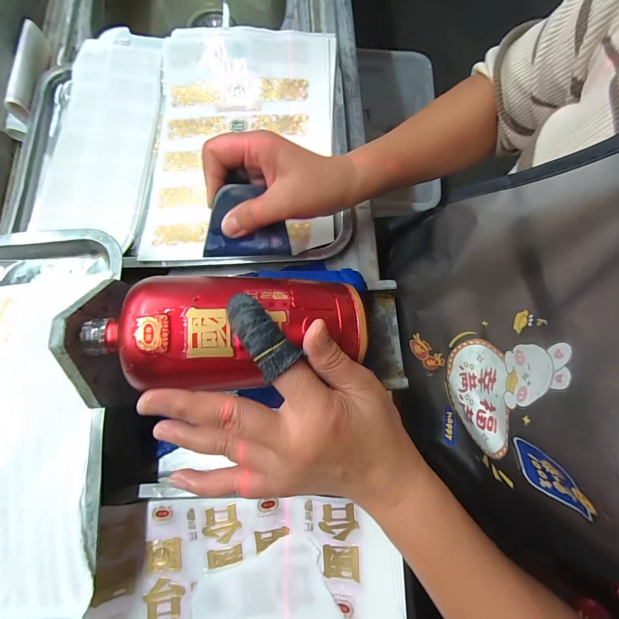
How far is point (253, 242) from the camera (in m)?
0.250
